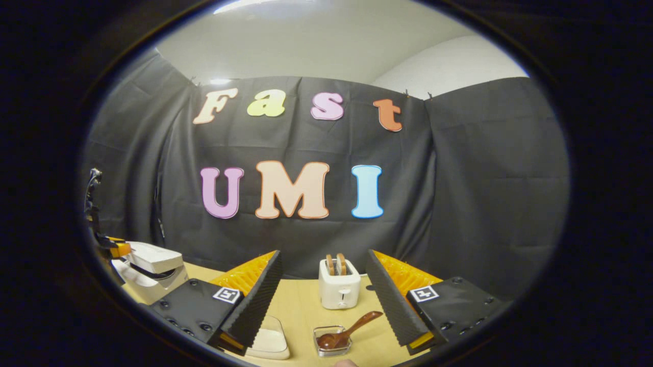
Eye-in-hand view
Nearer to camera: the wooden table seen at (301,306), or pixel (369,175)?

The wooden table seen at (301,306).

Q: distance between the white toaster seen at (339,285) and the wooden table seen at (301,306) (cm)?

18.5 cm.

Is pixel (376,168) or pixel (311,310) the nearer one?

Pixel (311,310).

